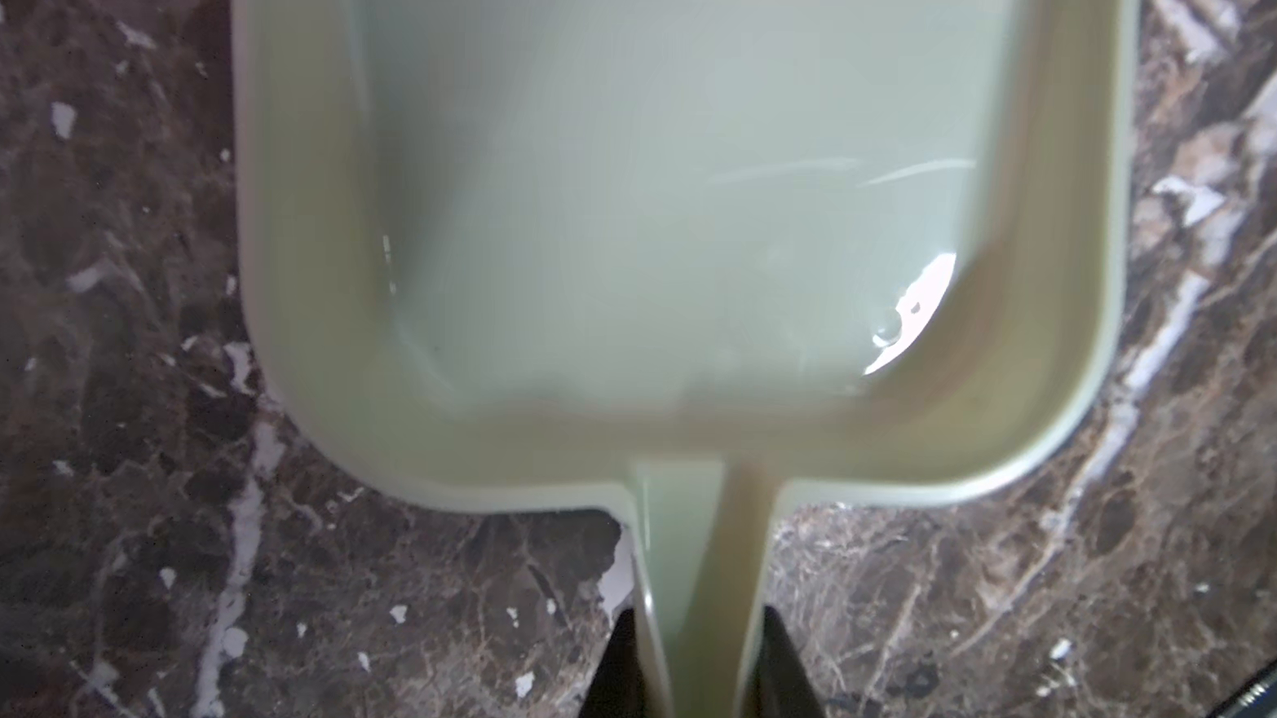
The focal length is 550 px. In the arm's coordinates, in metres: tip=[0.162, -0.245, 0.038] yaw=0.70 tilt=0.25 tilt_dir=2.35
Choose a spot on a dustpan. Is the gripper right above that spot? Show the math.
Dustpan: pixel (685, 167)
Going straight down, the gripper lands at: (695, 641)
Error right in the image: about -0.001 m
Error up in the image: about 0.074 m
Image right, in the arm's axes = (cos(yaw), sin(yaw)) = (cos(0.70), sin(0.70)) = (0.765, 0.644)
Image up, in the arm's axes = (-sin(yaw), cos(yaw)) = (-0.644, 0.765)
Move = error right * image right + error up * image up = -0.001 * (0.765, 0.644) + 0.074 * (-0.644, 0.765) = (-0.048, 0.056) m
New position = tip + move = (0.162, -0.245) + (-0.048, 0.056) = (0.114, -0.189) m
Length of the move = sqrt((-0.048)^2 + 0.056^2) = 0.074 m
Lined up (within 0.02 m)? 0.074 >= 0.02, so no
